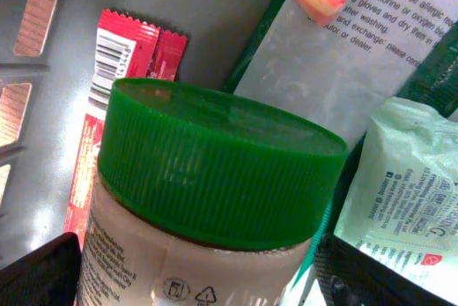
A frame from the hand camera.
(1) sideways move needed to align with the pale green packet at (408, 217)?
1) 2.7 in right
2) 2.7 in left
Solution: 1
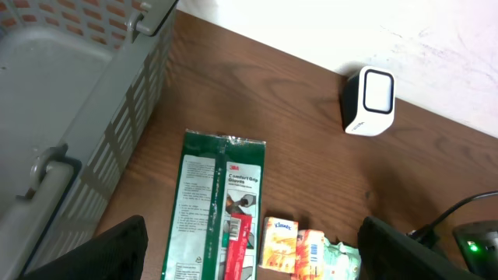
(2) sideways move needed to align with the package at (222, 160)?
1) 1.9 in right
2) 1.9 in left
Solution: 2
